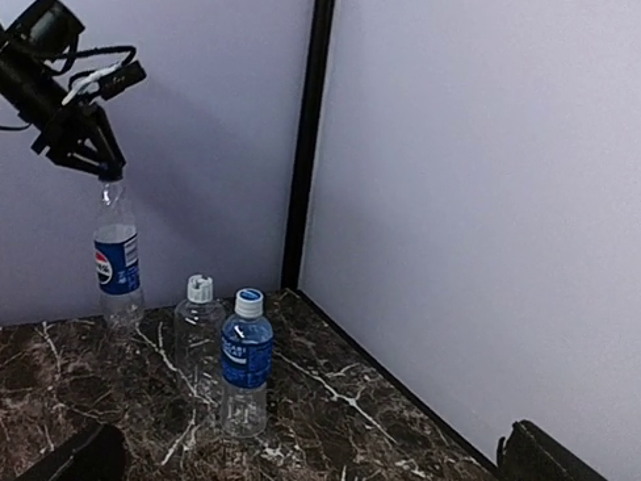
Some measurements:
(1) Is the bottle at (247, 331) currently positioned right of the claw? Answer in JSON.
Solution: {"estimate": false}
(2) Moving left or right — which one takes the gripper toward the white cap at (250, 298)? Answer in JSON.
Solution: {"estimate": "left"}
